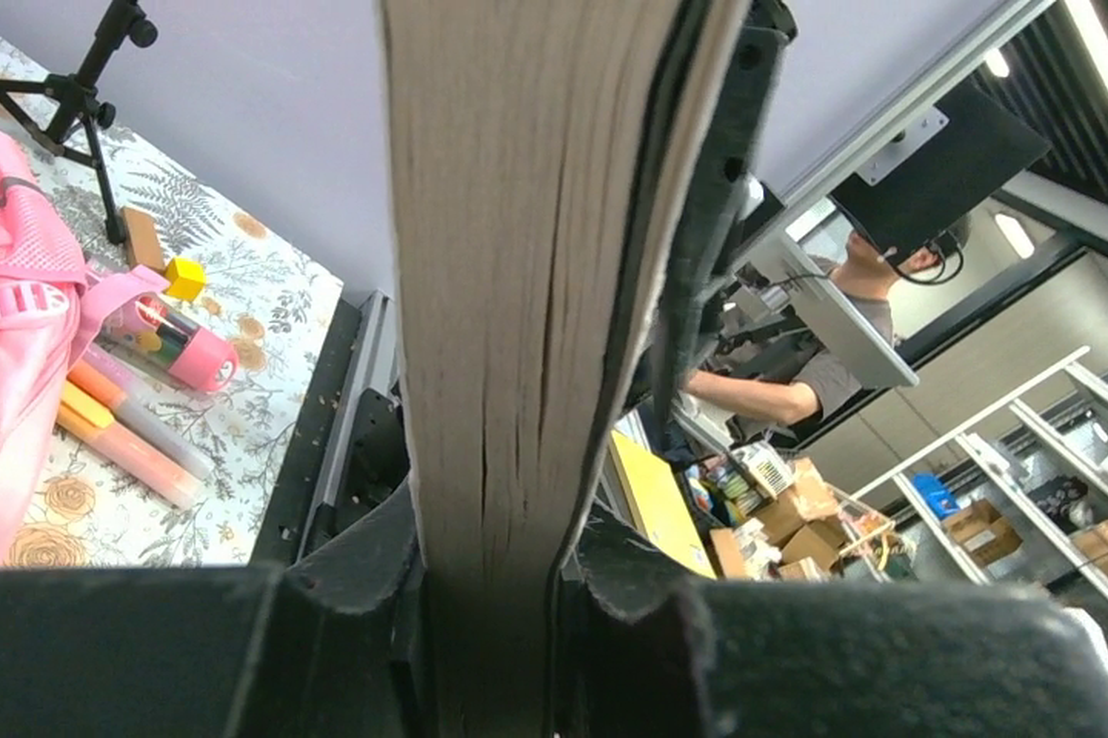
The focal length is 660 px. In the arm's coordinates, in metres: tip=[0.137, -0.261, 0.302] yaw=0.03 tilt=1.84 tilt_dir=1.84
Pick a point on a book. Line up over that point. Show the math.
Book: at (551, 96)
Spot straight below the gripper: below the picture
Gap right in the picture: about -0.050 m
Gap up in the picture: about -0.057 m (measured in the arm's xy plane; from this camera angle, the point appears above the landing spot)
Picture right, in the arm's axes = (cos(yaw), sin(yaw)) = (cos(0.03), sin(0.03)) = (1.000, 0.030)
Picture up, in the arm's axes = (-sin(yaw), cos(yaw)) = (-0.030, 1.000)
Move = gap right * picture right + gap up * picture up = -0.050 * (1.000, 0.030) + (-0.057) * (-0.030, 1.000) = (-0.048, -0.059) m
Goal = tip + move = (0.137, -0.261) + (-0.048, -0.059) = (0.089, -0.320) m
Length of the move = sqrt((-0.048)^2 + (-0.059)^2) = 0.076 m
Lined up to begin with (within 0.02 m)? 0.076 >= 0.02, so no
